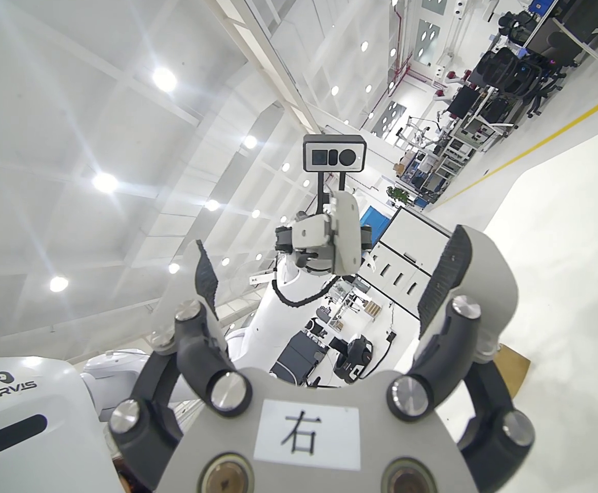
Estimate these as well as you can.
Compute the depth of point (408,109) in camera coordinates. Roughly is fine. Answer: 5.7 m
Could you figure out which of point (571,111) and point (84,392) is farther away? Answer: point (571,111)
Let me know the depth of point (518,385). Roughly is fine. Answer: 0.2 m
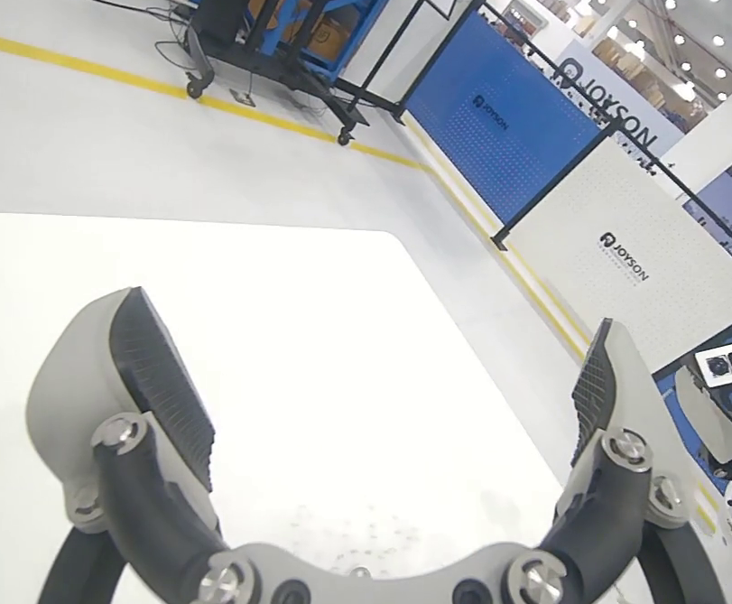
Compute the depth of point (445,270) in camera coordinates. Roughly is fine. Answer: 2.4 m
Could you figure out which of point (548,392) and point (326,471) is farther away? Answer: point (548,392)
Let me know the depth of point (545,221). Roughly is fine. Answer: 2.9 m
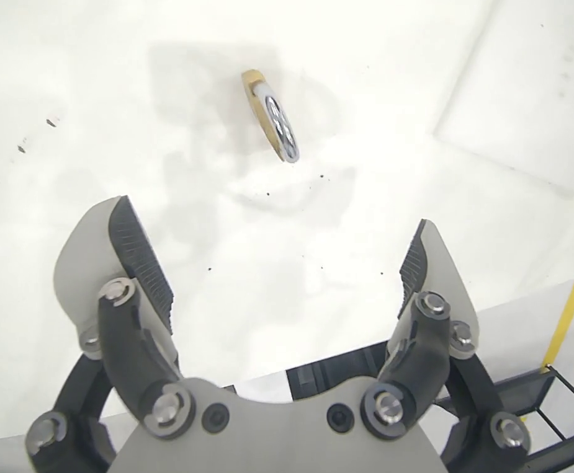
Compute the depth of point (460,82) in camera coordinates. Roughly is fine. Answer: 0.2 m
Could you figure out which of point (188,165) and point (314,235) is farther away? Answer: point (314,235)
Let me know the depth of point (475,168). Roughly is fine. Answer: 0.2 m
